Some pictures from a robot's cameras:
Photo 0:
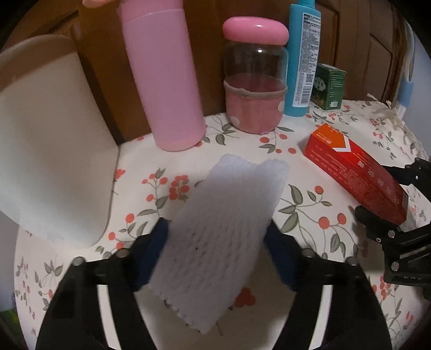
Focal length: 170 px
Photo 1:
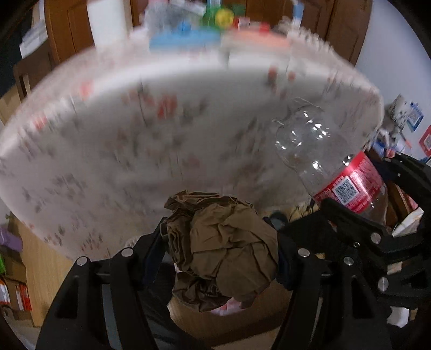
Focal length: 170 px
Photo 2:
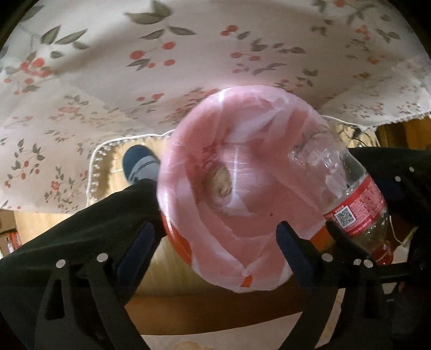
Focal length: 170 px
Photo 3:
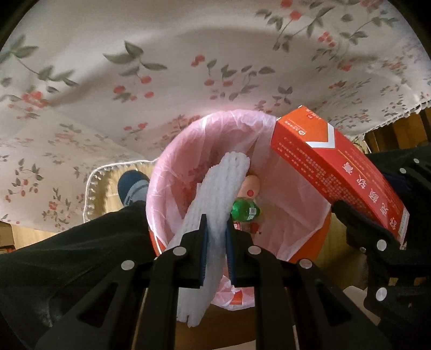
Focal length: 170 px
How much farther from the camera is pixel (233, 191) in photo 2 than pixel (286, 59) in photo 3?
356mm.
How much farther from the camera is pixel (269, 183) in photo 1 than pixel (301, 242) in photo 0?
292mm.
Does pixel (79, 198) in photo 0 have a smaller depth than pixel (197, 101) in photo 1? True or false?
True.
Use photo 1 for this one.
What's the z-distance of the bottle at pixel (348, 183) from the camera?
81mm.
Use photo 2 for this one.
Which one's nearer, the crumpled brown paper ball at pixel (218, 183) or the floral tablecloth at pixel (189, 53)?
The floral tablecloth.
